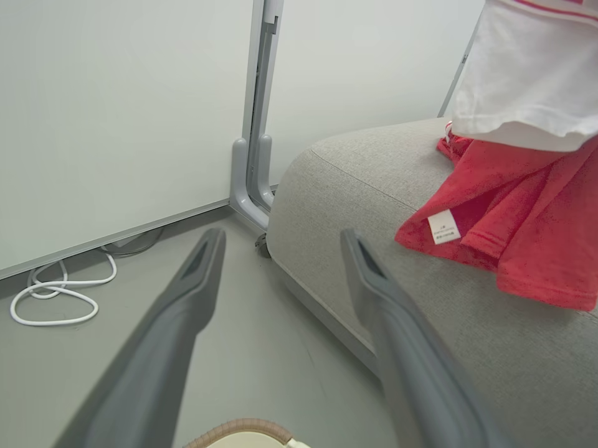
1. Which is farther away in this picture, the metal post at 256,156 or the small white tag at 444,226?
metal post
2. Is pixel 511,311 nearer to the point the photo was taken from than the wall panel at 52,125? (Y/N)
Y.
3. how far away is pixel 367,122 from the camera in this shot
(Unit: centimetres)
105.6
